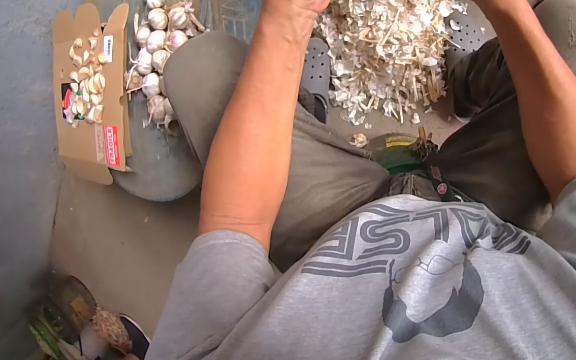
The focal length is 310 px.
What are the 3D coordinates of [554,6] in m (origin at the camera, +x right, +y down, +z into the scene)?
(0.301, -0.202, 0.218)

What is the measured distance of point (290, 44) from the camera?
0.264 metres

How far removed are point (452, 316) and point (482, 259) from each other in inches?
2.65

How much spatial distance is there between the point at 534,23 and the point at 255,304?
1.151 feet

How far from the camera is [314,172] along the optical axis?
1.294ft

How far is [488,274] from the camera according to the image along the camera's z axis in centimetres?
21.6

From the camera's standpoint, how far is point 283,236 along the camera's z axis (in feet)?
1.332

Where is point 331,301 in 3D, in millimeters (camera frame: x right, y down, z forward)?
(32, 102, 245)

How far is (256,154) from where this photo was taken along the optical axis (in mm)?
308

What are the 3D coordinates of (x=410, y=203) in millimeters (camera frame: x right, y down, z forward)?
(145, 30, 352)

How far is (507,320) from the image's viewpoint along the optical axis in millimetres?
169

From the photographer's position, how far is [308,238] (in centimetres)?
41.4

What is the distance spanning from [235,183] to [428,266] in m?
0.202

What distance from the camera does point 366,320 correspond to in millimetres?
220

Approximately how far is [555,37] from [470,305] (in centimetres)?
31.2

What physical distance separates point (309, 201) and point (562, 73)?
32.2cm

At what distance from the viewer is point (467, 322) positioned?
18.9 cm

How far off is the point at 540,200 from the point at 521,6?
0.839 ft

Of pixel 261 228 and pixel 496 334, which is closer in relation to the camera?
pixel 496 334
